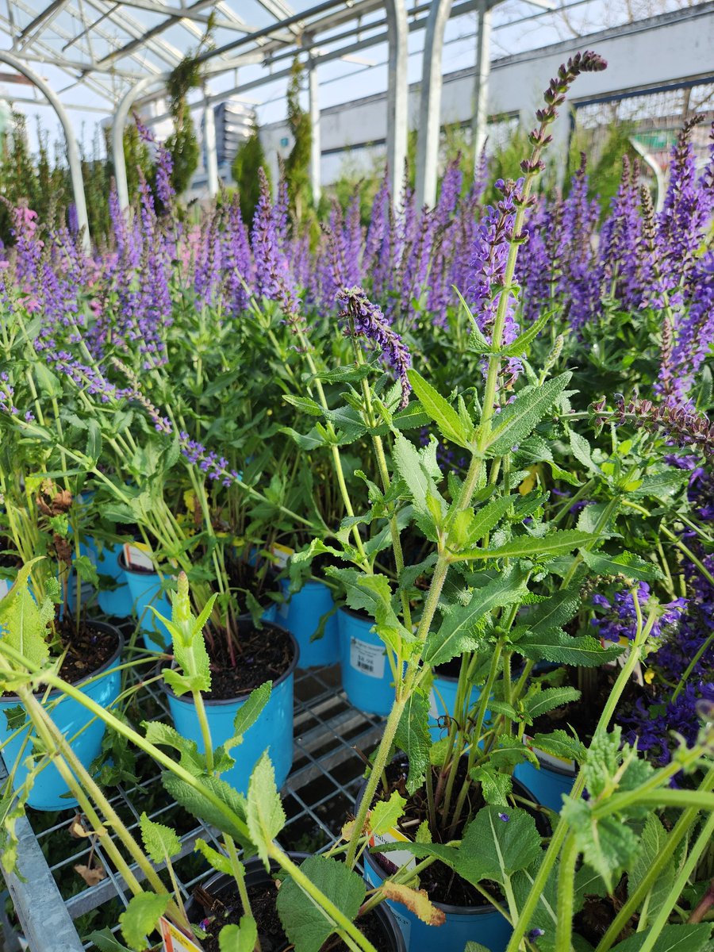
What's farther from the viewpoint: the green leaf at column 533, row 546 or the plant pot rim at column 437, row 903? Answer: It would be the plant pot rim.
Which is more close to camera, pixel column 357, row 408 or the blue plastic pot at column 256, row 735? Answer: Looks like pixel column 357, row 408.
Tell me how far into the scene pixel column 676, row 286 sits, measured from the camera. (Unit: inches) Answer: About 44.3 inches.
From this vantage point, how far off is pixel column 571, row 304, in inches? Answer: 55.7 inches or so.
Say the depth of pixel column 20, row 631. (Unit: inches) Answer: Close to 24.6 inches.
